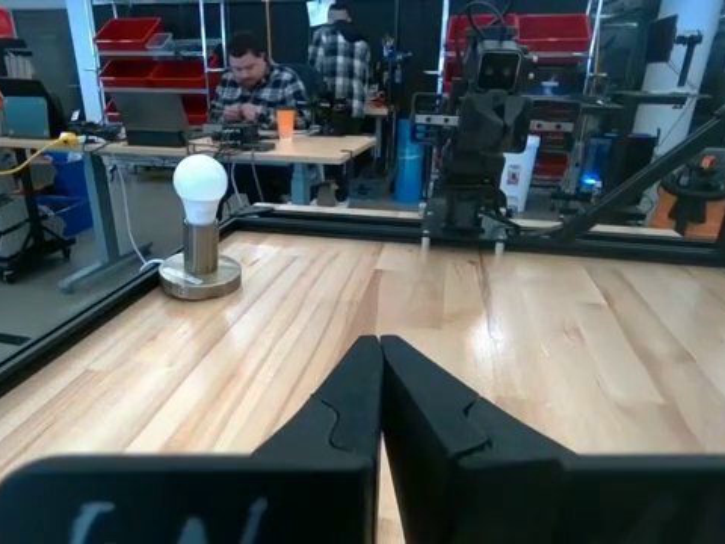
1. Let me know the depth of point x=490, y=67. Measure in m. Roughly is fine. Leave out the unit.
0.56
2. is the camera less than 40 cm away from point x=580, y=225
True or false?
False
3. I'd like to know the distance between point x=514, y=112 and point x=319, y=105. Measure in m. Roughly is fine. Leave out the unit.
2.08
